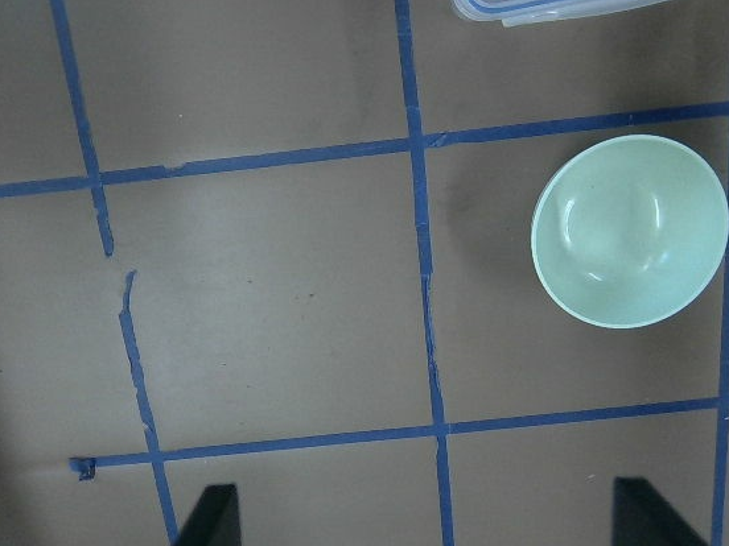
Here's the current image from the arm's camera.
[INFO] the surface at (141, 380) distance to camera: 0.517 metres
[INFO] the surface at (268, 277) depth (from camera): 0.491 metres
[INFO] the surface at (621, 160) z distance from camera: 0.440 metres
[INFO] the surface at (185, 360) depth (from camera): 0.512 metres
